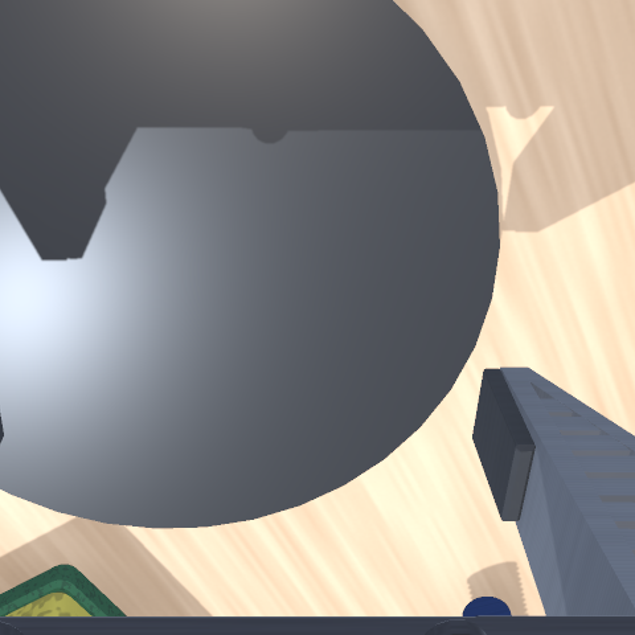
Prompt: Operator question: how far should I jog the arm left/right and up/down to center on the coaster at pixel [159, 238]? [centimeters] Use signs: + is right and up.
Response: [-1.2, 1.2]

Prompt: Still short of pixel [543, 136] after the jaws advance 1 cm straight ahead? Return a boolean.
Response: True

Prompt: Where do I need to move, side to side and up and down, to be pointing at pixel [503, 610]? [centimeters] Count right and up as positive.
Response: [5.0, -6.8]

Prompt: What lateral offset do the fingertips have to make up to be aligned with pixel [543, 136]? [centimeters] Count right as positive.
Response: 4.5

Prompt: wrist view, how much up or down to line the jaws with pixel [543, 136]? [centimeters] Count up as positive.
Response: 2.6

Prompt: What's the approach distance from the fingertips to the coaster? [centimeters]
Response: 2.6

